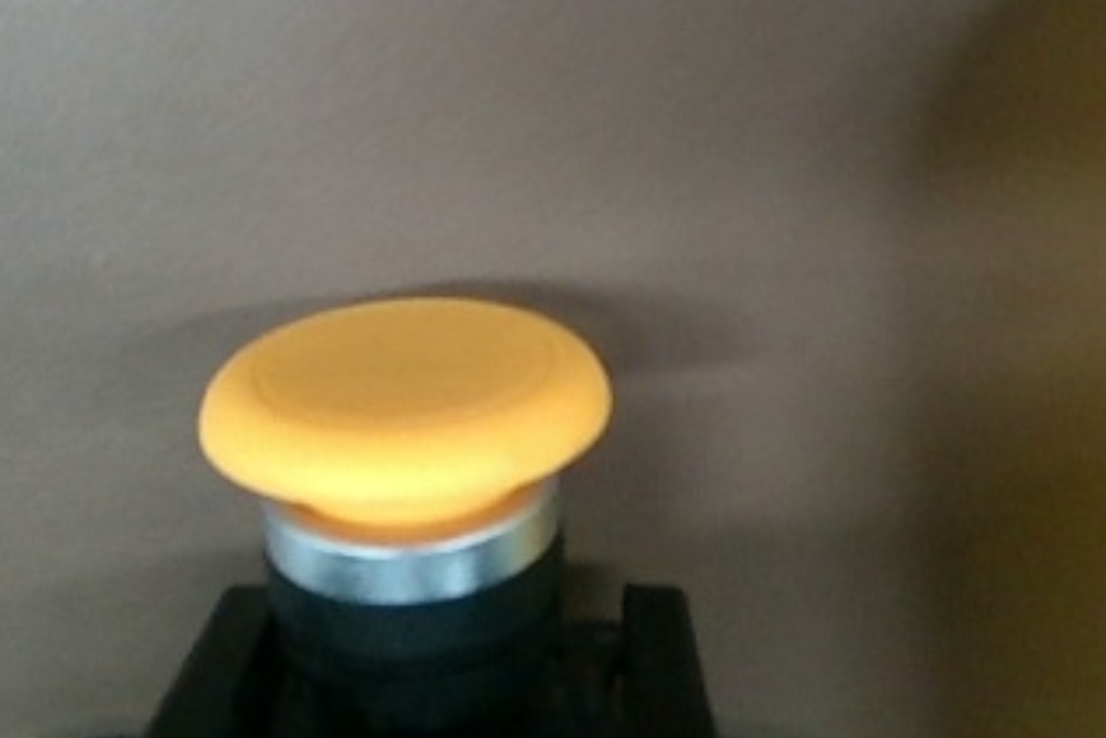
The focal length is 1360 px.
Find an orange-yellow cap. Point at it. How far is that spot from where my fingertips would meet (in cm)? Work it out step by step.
Where the fingertips would meet: pixel (462, 669), depth ~ 16.4 cm
Orange-yellow cap: pixel (397, 417), depth ~ 12.8 cm
Ahead = object depth - fingertip depth = 12.8 - 16.4 = -3.6 cm
Right of the fingertips ~ -0.4 cm
Down from the fingertips ~ -3.7 cm
Distance = sqrt(ahead**2 + right**2 + down**2) = sqrt((-3.6)**2 + (-0.4)**2 + (-3.7)**2) = 5.2 cm
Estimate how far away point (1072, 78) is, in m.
0.148
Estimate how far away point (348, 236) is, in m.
0.157
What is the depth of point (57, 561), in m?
0.167
